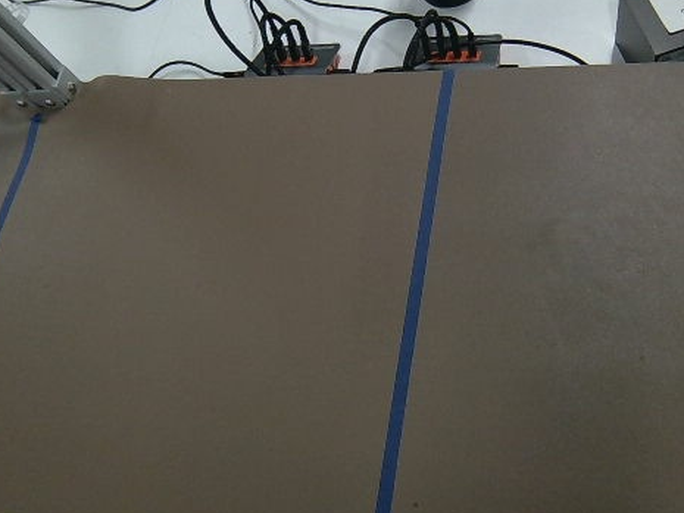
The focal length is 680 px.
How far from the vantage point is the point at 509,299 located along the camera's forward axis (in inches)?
18.53

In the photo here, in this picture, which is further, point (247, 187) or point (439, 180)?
point (247, 187)

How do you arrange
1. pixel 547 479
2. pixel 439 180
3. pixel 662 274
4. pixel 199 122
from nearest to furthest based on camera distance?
pixel 547 479 → pixel 662 274 → pixel 439 180 → pixel 199 122

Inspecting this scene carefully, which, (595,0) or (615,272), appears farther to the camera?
(595,0)

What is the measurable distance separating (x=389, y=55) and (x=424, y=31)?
7.9 cm

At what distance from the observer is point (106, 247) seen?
1.942 feet

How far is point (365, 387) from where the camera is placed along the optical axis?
1.563 ft

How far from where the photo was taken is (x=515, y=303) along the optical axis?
468 millimetres

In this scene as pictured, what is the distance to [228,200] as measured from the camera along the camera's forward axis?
575 millimetres

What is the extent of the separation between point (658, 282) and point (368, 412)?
21.5 centimetres

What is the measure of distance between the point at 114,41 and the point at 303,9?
0.252 meters

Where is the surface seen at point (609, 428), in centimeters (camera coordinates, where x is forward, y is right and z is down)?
(41.9, 16.8, 10.8)

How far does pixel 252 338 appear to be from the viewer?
1.697ft

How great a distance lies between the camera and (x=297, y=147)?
576 mm

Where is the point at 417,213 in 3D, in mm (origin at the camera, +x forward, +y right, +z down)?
(518, 58, -33)

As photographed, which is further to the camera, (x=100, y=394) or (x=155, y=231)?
(x=155, y=231)

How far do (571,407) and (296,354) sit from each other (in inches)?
7.69

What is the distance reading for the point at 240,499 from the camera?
0.472m

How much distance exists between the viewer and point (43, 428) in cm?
54.0

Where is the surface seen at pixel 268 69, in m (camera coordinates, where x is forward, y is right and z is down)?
(0.694, -0.075, -0.191)

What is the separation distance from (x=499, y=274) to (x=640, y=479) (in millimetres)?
159

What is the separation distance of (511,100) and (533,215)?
0.342ft

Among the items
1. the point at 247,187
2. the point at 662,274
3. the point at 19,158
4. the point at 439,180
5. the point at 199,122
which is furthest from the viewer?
the point at 19,158
